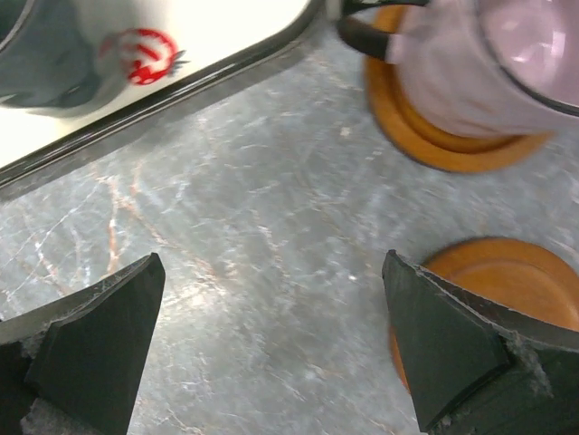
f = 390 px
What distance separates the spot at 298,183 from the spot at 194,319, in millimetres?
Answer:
roughly 97 mm
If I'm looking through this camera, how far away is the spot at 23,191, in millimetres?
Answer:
roughly 213 mm
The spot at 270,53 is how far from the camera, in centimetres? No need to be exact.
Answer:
roughly 19 cm
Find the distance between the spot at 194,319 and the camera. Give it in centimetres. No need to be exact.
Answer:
roughly 22 cm
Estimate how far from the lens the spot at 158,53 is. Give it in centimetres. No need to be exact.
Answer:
roughly 20 cm
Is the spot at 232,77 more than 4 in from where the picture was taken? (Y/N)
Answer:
Y
